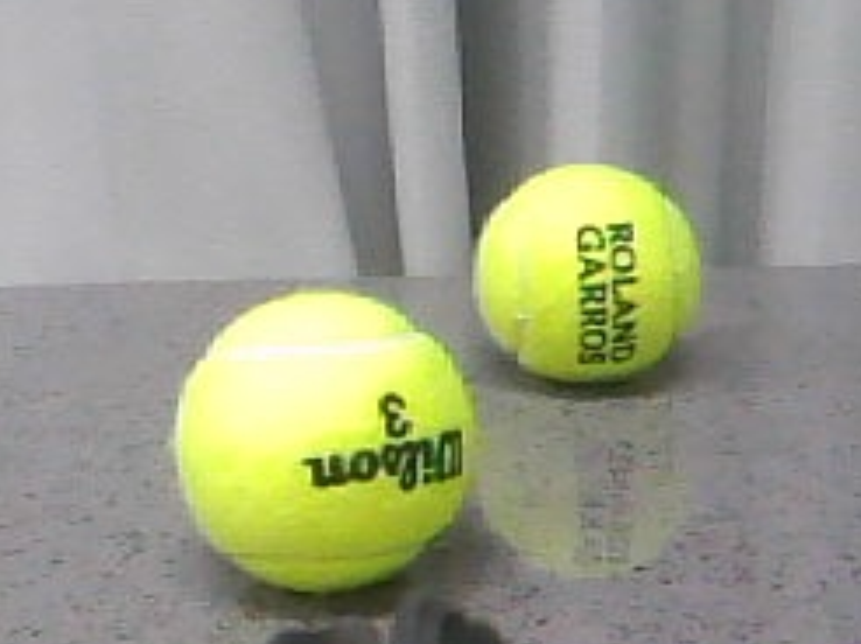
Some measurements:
### what depth is the Wilson tennis ball located at (327, 425) at
No need to be exact.
364 mm

### Let's figure out how wide the Wilson tennis ball located at (327, 425) is. No need to be exact.
67 mm

